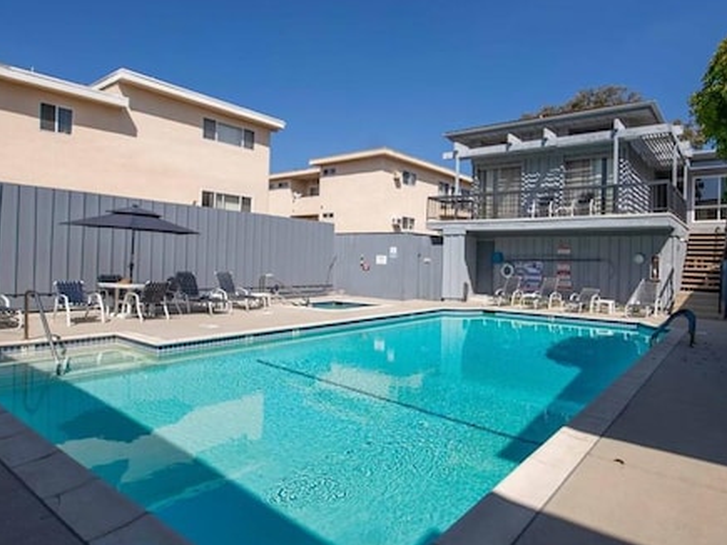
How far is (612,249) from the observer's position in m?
15.2

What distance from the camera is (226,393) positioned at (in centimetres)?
678

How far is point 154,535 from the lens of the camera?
105 inches

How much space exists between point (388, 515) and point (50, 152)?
52.9 ft

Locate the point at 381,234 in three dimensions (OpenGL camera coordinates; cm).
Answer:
(77, 144, -1821)

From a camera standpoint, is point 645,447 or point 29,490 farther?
point 645,447

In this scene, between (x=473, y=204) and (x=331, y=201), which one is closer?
(x=473, y=204)

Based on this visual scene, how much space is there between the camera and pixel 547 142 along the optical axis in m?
16.0

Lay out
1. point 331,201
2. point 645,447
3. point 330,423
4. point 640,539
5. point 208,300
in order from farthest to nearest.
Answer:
point 331,201, point 208,300, point 330,423, point 645,447, point 640,539

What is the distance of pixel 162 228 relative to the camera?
10.9 m

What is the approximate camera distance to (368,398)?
6.55 meters

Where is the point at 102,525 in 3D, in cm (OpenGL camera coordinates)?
(-138, -135, -276)

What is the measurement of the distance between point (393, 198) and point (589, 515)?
72.3 feet

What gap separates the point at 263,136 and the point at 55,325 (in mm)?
12326

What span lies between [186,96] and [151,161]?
2678 millimetres

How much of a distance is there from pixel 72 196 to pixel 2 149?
433 cm

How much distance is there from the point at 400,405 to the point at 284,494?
2.47 m

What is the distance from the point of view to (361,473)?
14.4 feet

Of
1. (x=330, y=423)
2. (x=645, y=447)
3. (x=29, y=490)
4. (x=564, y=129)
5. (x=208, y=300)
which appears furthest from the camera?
(x=564, y=129)

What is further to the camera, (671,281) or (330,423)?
(671,281)

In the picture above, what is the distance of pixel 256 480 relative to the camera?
433 cm

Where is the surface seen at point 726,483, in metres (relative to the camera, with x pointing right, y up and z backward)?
(2.49, -1.45, -3.07)

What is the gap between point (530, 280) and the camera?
1697 centimetres
